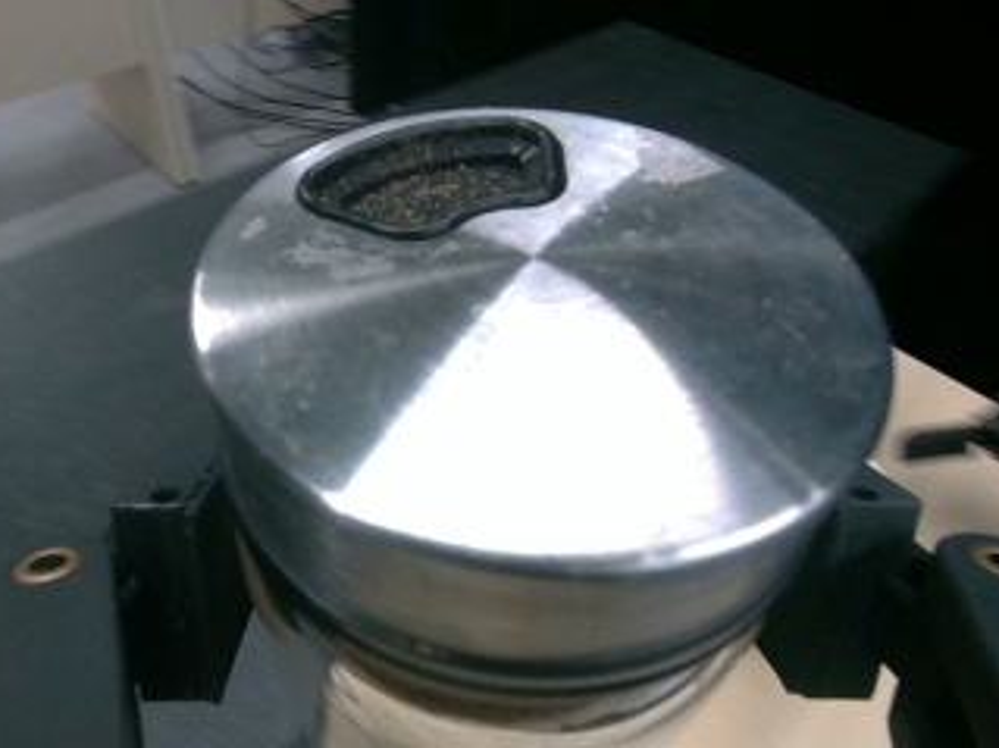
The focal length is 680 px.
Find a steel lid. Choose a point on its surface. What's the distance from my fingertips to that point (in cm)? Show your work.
Where the fingertips would meet: at (484, 411), depth: about 11.2 cm
Steel lid: at (549, 395), depth: about 5.7 cm
Ahead = object depth - fingertip depth = 5.7 - 11.2 = -5.5 cm
Right of the fingertips: about 0.0 cm
Down from the fingertips: about -0.5 cm
Total distance = sqrt(ahead^2 + right^2 + down^2) = sqrt((-5.5)^2 + 0.0^2 + (-0.5)^2) = 5.5 cm
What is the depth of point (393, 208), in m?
0.074
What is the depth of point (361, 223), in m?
0.071
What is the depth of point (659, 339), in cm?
6.2
